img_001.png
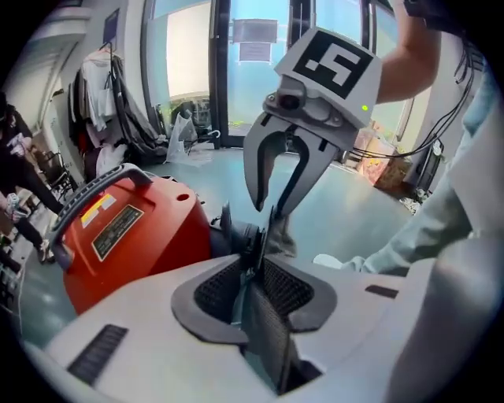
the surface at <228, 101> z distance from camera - 111 centimeters
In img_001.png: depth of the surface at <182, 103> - 120 centimeters
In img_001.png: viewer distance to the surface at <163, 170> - 103 centimeters
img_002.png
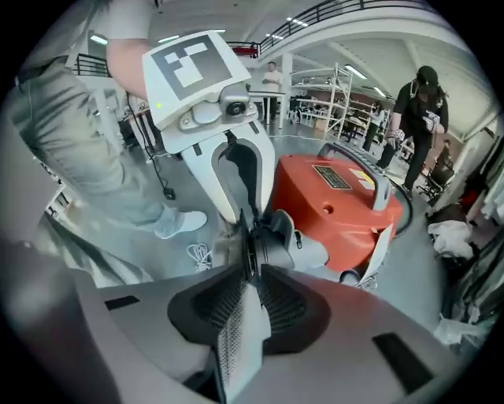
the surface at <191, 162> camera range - 10 centimeters
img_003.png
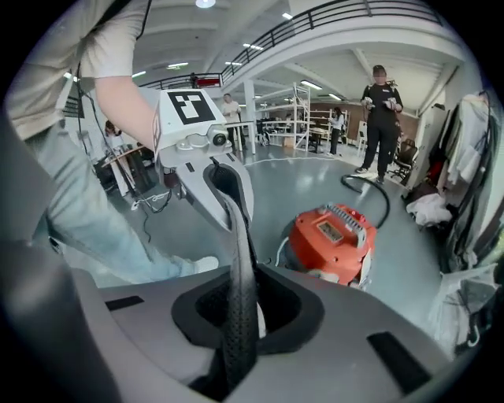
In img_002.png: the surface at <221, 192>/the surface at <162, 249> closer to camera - The surface at <221, 192>
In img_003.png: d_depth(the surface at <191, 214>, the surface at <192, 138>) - 94 centimeters
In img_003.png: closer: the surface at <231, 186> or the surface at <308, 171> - The surface at <231, 186>
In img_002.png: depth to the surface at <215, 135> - 10 centimeters
